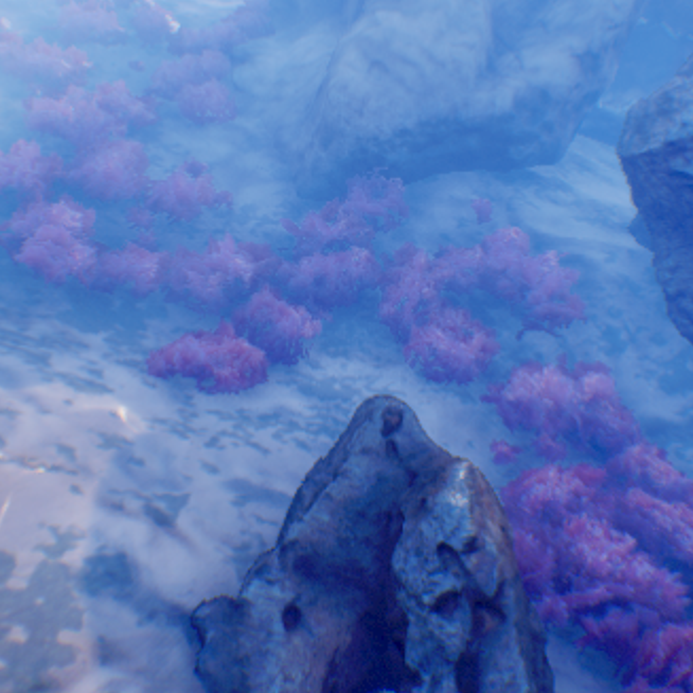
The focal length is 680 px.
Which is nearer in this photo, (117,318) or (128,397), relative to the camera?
(128,397)

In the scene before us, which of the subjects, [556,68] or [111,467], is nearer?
[111,467]

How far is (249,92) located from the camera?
1358 cm

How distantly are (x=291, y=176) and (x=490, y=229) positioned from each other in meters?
3.83

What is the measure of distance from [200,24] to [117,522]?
13.8 m

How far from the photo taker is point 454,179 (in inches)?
489

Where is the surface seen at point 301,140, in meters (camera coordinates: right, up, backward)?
(-0.85, 3.93, -12.37)

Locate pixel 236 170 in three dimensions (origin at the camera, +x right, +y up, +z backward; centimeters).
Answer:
(-212, 342, -1263)

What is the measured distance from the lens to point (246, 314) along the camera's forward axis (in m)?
9.92

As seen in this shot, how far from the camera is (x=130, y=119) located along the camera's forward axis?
12.8m

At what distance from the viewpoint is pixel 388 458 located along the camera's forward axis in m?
4.95

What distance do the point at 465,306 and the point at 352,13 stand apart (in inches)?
270

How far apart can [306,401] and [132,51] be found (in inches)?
425

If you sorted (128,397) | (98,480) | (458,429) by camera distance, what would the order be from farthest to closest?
(458,429) > (128,397) > (98,480)

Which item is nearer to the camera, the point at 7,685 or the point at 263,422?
the point at 7,685

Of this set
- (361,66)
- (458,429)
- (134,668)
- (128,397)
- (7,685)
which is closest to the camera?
(7,685)

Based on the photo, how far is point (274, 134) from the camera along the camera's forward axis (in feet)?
42.5

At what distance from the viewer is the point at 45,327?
8609 millimetres

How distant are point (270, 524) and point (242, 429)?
166 centimetres

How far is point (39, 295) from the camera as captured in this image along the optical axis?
30.3ft

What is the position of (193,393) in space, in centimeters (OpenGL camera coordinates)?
(-181, -49, -824)

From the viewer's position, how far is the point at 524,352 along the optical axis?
34.1ft

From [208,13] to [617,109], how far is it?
33.5 ft
